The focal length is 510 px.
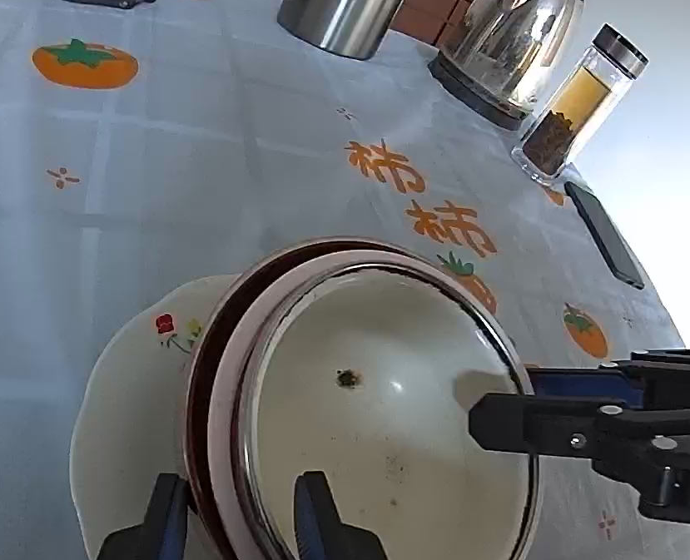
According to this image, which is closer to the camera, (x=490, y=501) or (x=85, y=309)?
(x=490, y=501)

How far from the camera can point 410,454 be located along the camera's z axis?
16.2 centimetres

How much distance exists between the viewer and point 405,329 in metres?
0.171

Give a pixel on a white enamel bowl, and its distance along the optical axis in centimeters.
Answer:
(397,432), 16.4 centimeters

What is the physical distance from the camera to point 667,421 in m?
0.116

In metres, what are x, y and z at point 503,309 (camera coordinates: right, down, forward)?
(0.119, 0.018, 0.370)

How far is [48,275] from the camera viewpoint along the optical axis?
21.5 centimetres

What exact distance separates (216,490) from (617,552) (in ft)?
1.021

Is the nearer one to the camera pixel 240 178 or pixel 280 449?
pixel 280 449

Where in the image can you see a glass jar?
(579, 106)

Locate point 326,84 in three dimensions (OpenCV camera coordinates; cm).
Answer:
(-1.1, -19.7, 48.9)

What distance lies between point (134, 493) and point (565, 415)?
133 mm

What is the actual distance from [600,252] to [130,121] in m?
0.515

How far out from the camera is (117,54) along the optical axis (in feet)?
1.236

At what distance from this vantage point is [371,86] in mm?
538

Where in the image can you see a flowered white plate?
(124,413)

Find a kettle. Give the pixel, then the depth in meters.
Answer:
(513, 32), 0.605 meters

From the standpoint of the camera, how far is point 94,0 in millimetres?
427

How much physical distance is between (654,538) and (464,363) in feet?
0.957

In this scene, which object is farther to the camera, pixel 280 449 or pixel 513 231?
pixel 513 231

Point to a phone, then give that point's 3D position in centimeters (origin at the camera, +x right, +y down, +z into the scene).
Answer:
(604, 232), at (33.6, -7.0, 59.7)

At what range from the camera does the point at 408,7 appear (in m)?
2.173
